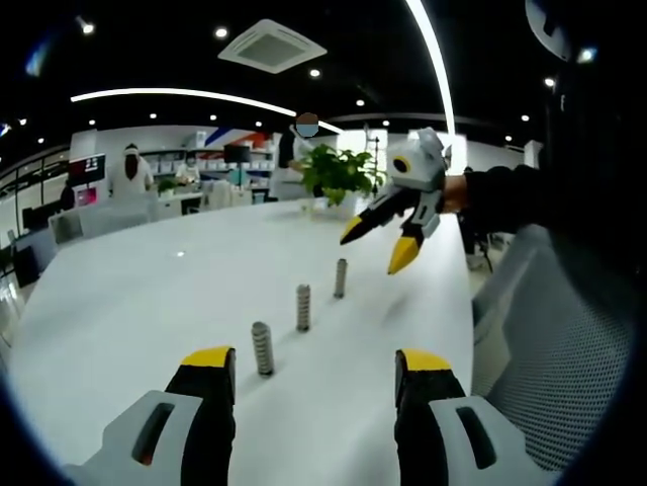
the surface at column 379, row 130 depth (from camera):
4.5 meters
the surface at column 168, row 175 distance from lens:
3.3 meters
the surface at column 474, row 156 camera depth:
3.3 meters
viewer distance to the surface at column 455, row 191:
0.3 meters
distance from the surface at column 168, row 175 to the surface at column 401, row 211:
4.6 meters
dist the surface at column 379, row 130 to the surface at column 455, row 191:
5.2 meters
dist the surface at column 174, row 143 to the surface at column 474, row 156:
6.3 meters
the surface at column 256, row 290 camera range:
0.3 meters
